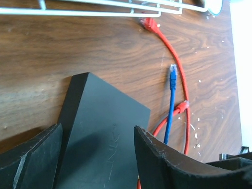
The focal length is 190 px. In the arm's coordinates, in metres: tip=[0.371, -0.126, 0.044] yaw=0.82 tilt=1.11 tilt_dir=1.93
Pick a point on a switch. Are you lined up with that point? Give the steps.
Switch: at (100, 145)
Spot straight below the gripper: (90, 128)
Gap right in the picture ≈ 0.013 m
Gap up in the picture ≈ -0.015 m
Picture right, in the arm's axes = (cos(yaw), sin(yaw)) = (cos(0.82), sin(0.82)) = (0.682, 0.731)
Picture up, in the arm's axes = (-sin(yaw), cos(yaw)) = (-0.731, 0.682)
Move = gap right × picture right + gap up × picture up = 0.013 × (0.682, 0.731) + (-0.015) × (-0.731, 0.682) = (0.020, -0.001) m
New position = tip + move = (0.371, -0.126) + (0.020, -0.001) = (0.391, -0.127) m
Distance to move = √(0.020² + (-0.001)²) = 0.02002 m
Lined up (within 0.02 m)? 0.02002 ≥ 0.02, so no
